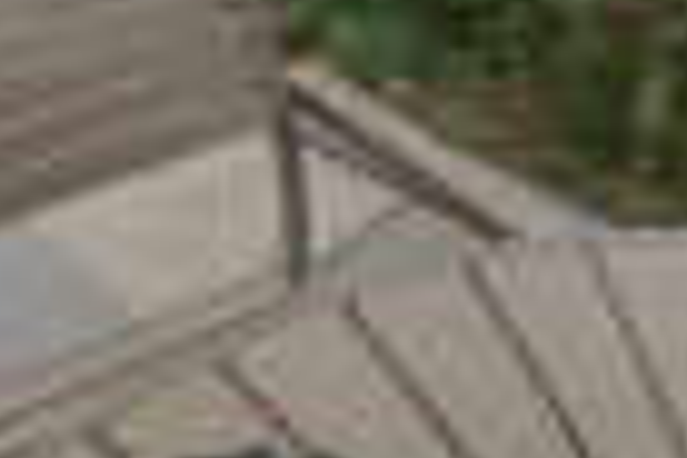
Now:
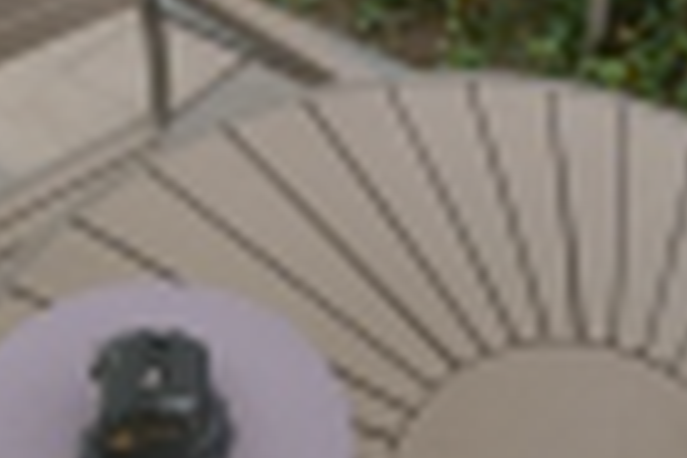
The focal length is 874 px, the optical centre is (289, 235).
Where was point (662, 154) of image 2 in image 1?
out of view
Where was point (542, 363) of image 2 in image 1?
out of view
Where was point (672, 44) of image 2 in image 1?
out of view
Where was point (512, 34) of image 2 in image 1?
out of view
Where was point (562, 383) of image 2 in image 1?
out of view
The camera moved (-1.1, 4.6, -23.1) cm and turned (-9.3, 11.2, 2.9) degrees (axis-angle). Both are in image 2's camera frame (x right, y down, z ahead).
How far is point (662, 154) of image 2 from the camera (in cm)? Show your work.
Match in image 1: out of view, so can't triangulate
Estimated depth: about 69.9 cm
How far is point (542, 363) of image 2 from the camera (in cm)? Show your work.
Match in image 1: out of view, so can't triangulate
Estimated depth: about 55.1 cm
